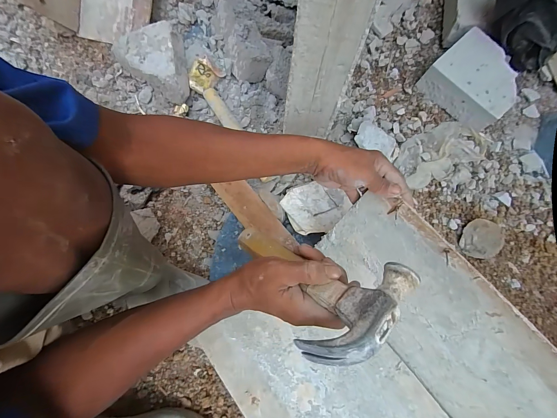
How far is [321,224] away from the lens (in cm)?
56.4

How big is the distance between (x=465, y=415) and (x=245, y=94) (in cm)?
74.8

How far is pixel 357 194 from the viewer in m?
0.425

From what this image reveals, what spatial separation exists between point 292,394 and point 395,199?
0.319m

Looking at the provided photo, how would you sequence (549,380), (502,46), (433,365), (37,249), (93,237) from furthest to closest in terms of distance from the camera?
(502,46) → (433,365) → (549,380) → (93,237) → (37,249)

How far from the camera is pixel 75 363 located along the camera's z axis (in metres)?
0.266

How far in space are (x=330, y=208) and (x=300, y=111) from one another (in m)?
0.229

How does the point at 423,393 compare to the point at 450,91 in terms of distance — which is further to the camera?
the point at 450,91

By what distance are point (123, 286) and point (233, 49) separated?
0.619 metres

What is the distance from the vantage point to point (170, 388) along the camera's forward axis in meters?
0.487

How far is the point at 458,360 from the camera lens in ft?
1.274

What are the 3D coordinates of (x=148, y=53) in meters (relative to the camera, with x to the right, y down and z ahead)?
(-0.299, -0.358, 0.616)

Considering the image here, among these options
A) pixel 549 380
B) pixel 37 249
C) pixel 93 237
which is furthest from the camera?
pixel 549 380

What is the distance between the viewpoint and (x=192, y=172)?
0.331 metres

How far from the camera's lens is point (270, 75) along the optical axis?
657mm

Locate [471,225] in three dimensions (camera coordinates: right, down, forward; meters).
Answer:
(0.432, 0.036, 0.598)

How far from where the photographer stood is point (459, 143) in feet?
2.131

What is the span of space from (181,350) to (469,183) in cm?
73.3

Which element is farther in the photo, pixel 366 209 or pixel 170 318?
pixel 366 209

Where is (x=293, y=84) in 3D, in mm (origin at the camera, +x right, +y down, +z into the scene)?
(22, -181, 390)

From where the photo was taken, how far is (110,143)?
28.9 cm

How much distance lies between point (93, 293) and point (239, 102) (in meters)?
0.557

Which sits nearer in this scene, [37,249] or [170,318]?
[37,249]
